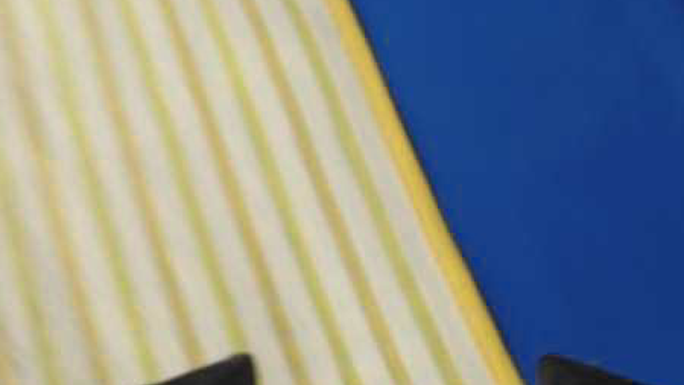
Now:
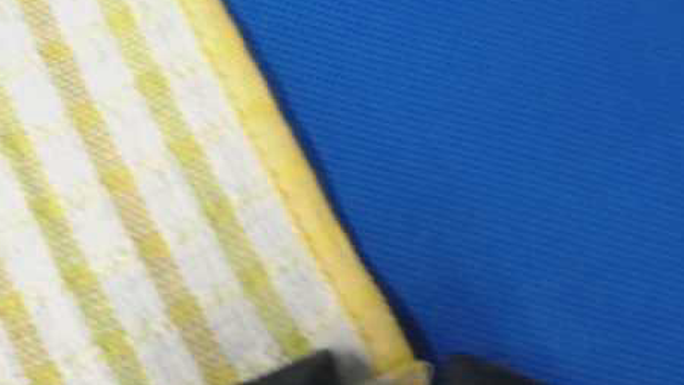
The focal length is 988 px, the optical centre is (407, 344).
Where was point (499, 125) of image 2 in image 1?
[617, 314]
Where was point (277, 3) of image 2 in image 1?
[482, 234]
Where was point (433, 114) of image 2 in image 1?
[576, 305]
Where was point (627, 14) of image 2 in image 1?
out of view
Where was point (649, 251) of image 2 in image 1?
out of view
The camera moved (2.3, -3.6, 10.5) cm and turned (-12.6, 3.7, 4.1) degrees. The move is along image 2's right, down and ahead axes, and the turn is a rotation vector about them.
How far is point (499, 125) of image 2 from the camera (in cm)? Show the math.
In image 1: (617, 314)
Lens distortion: small
Corrected for the turn = (617, 314) rotated by (12.6, -3.7, -4.1) degrees = (546, 80)
Shift in x = 546 - 499 = 47 px
Pixels from centre = 546 - 407 = 139 px
Depth = (focal length · move right - pixels from centre · move ahead) / shift = (988 · 2.3 - 139 · 10.5) / 47 = (2272.4 - 1459.5) / 47 = 812.9 / 47 = 17.3 cm
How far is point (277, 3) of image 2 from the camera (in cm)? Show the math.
In image 1: (482, 234)
Lens distortion: small
Corrected for the turn = (482, 234) rotated by (12.6, -3.7, -4.1) degrees = (404, 2)
Shift in x = 404 - 277 = 127 px
Pixels from centre = 404 - 407 = -3 px
Depth = (focal length · move right - pixels from centre · move ahead) / shift = (988 · 2.3 - (-3) · 10.5) / 127 = (2272.4 - (-31.5)) / 127 = 2303.9 / 127 = 18.1 cm
